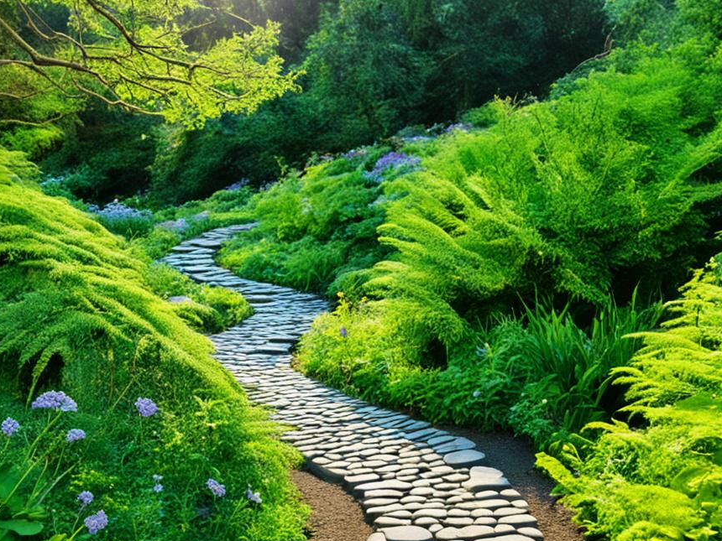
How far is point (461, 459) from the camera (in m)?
4.184
